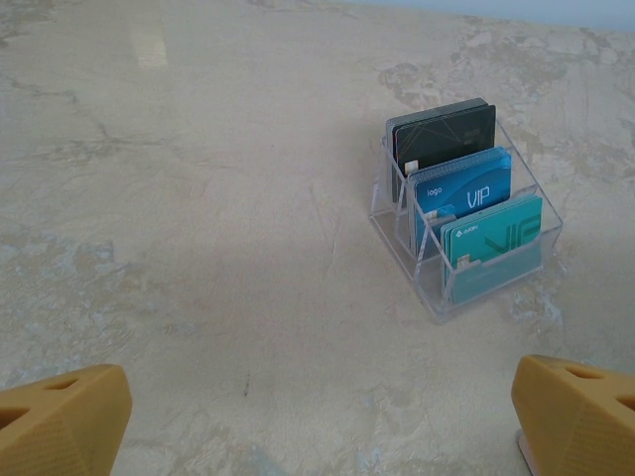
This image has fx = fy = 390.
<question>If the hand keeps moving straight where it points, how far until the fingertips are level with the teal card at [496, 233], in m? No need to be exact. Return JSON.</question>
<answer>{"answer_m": 0.17}</answer>
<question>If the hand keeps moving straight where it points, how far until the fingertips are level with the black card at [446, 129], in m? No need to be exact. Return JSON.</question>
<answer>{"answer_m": 0.20}</answer>
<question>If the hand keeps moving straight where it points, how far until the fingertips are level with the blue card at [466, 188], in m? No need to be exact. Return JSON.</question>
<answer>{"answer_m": 0.18}</answer>
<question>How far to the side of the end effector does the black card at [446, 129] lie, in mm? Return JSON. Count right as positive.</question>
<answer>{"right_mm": 90}</answer>
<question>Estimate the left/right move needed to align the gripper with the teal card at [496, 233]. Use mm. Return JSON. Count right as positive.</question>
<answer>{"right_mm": 123}</answer>
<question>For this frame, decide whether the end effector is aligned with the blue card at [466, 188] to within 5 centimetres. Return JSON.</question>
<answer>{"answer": false}</answer>
